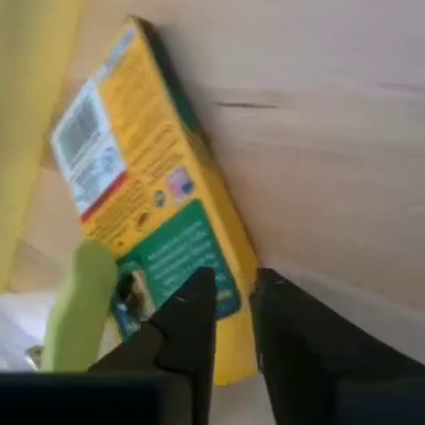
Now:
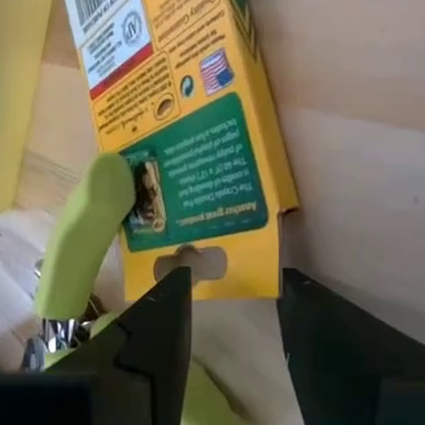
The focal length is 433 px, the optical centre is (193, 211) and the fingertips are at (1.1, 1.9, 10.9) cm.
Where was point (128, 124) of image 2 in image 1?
[114, 240]
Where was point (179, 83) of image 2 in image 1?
[153, 197]
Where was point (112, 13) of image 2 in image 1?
[93, 151]
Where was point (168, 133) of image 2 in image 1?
[149, 242]
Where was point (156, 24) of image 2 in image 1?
[128, 154]
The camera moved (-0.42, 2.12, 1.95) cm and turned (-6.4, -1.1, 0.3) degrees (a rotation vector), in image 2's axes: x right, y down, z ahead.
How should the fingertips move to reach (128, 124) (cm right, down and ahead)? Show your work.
Same point in image 1: (114, 240)
Lens distortion: small
Corrected for the turn = (114, 240) rotated by (6.4, 1.1, -0.3) degrees = (123, 192)
Parallax in y = 192 - 124 = 68 px
Pixels from centre = 192 - 211 = -19 px
Depth = (focal length * move down - pixels from centre * move ahead) / parallax = (433 * 2.12 - (-19) * 1.95) / 68 = (917.96 - (-37.05)) / 68 = 955.01 / 68 = 14.0 cm
Right of the camera = (x - centre x) * depth / focal length = (128 - 193) * 14.0 / 433 = -2.1 cm
Down from the camera = (y - centre y) * depth / focal length = (124 - 211) * 14.0 / 433 = -2.8 cm
Offset = (right, down, depth) - fingertips = (-2.1, -2.8, 14.0) - (1.1, 1.9, 10.9) = (-3.2, -4.7, 3.1) cm
Between the fingers? no
